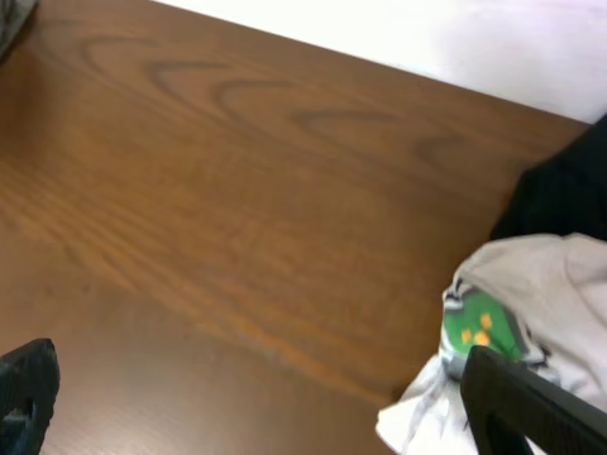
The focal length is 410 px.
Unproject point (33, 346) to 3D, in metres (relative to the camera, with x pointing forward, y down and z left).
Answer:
(0.081, 0.025, 0.057)

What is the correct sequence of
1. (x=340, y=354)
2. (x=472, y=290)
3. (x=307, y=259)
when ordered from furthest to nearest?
(x=307, y=259), (x=340, y=354), (x=472, y=290)

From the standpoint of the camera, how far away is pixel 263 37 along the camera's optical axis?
19.93 inches

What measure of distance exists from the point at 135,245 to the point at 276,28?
0.313 m

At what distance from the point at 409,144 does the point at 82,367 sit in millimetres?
392

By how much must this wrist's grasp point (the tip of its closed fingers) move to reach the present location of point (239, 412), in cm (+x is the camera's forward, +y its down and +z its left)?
(25.4, 12.5, 4.5)

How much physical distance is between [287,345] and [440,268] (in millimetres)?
159

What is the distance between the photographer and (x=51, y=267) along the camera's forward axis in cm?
39.6

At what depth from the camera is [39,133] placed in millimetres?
458

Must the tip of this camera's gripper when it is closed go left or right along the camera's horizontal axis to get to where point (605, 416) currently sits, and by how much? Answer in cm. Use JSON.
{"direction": "right", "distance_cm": 5.7}

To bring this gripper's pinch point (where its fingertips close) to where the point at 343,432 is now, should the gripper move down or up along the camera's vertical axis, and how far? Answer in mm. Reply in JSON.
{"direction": "down", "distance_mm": 136}

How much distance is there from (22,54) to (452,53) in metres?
0.532

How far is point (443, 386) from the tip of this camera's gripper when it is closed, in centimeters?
28.4

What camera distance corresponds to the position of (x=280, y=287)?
0.389m

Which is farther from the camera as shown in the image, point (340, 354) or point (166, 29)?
point (166, 29)

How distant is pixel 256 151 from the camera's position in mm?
446

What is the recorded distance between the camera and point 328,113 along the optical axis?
463 mm

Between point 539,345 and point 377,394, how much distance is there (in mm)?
128

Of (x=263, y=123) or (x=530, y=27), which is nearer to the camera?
(x=530, y=27)

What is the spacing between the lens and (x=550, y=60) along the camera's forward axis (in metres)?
0.405

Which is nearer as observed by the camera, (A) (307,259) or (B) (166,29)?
(A) (307,259)

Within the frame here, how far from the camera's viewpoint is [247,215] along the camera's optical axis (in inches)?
16.42

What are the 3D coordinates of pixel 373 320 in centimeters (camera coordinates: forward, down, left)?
(37.8, 8.4, -6.2)

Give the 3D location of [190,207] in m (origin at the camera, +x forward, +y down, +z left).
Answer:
(0.421, -0.021, 0.119)

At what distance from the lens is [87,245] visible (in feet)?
1.329

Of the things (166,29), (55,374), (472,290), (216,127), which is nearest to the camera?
(55,374)

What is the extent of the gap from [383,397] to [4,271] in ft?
1.287
